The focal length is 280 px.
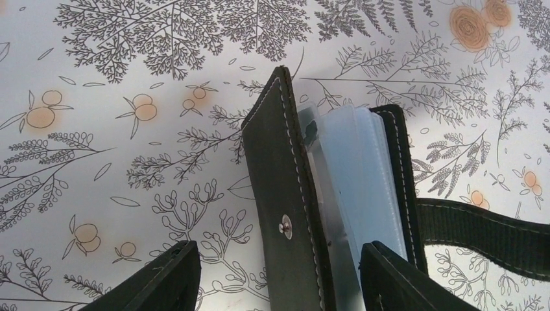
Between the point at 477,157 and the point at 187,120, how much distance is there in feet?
0.674

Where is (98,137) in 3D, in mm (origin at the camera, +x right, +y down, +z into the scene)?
(-90, -9, 141)

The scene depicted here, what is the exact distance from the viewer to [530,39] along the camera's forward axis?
0.805 feet

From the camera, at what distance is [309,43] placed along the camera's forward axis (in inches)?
7.23

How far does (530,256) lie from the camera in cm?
9.0

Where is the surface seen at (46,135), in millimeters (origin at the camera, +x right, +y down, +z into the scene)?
(-112, -9, 135)

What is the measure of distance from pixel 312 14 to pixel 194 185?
136mm

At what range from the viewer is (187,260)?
7.6cm

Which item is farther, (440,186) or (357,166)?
(440,186)

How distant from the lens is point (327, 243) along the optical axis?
0.301 feet

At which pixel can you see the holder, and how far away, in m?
[286,175], 0.100 m

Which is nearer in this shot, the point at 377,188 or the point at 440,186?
the point at 377,188

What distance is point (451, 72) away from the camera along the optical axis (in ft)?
0.700

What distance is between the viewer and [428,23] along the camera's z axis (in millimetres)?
216

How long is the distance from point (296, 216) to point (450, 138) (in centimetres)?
16.2

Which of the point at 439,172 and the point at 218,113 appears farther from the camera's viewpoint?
the point at 439,172

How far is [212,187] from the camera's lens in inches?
5.96

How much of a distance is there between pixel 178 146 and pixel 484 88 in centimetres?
23.3
